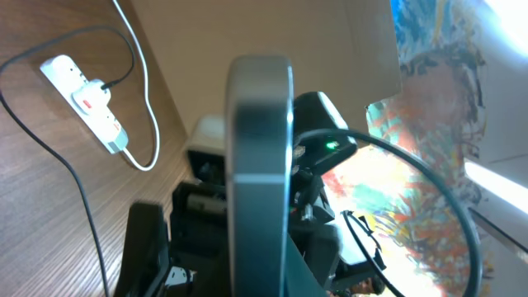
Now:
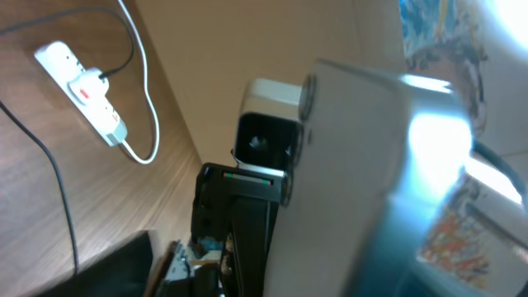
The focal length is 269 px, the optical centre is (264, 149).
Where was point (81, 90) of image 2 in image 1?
[84, 100]
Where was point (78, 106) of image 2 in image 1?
[81, 115]
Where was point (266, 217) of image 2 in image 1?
moved
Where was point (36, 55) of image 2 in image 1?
[42, 68]
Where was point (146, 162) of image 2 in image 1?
[146, 169]
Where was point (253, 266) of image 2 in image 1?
moved
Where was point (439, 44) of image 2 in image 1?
[436, 50]
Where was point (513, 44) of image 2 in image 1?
[510, 49]
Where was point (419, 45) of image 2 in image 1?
[417, 51]
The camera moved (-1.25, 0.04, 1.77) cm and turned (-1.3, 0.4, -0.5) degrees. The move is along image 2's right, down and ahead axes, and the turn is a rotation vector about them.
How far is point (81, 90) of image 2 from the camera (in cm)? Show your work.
Match in image 1: (84, 100)
Lens distortion: small
Corrected for the turn = (84, 100) rotated by (1.3, -0.4, 0.5) degrees = (81, 92)
Disparity in y = 92 − 90 = 2 px, too small to triangulate
Estimated depth ≈ 45.2 cm
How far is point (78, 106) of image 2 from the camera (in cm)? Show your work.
Match in image 1: (81, 115)
Lens distortion: small
Corrected for the turn = (81, 115) rotated by (1.3, -0.4, 0.5) degrees = (78, 107)
Disparity in y = 107 − 106 = 1 px, too small to triangulate
Estimated depth ≈ 48.6 cm
